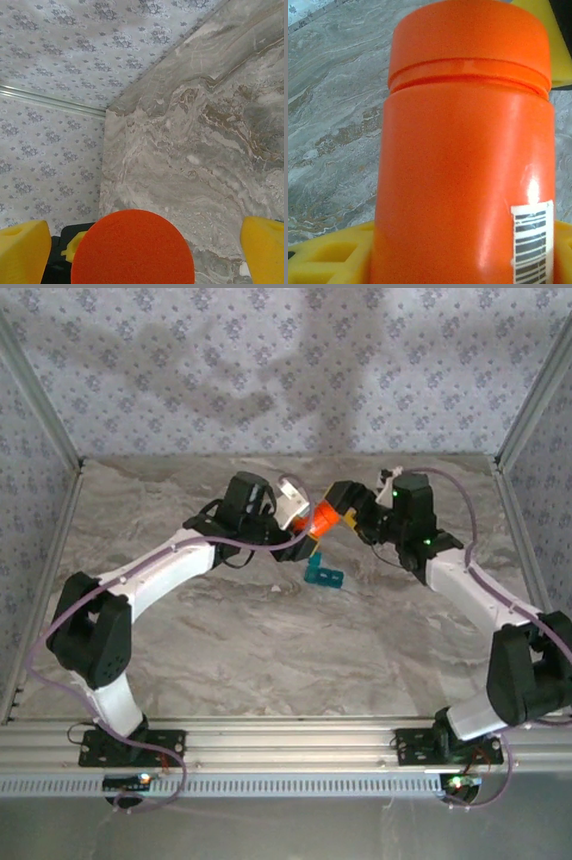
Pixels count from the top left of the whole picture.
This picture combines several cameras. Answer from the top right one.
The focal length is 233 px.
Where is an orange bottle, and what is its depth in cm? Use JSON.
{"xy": [463, 148], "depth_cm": 5.3}
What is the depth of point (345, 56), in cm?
37.3
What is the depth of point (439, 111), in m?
0.05
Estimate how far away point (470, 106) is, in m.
0.05
